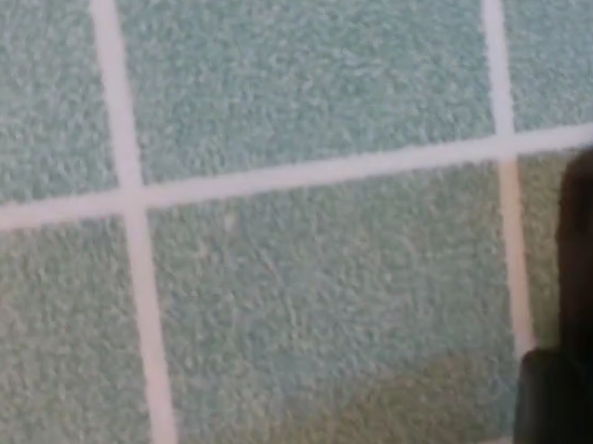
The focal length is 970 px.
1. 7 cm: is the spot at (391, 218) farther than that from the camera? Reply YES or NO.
YES
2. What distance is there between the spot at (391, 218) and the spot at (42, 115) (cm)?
4.3 cm
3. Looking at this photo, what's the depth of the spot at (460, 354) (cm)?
12.6 cm
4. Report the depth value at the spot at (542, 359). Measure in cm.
10.9 cm
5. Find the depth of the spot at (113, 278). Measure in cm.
11.4 cm
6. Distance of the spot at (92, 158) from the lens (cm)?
11.2 cm
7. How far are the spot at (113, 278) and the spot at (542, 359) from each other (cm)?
5.0 cm
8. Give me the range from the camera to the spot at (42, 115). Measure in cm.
11.0 cm
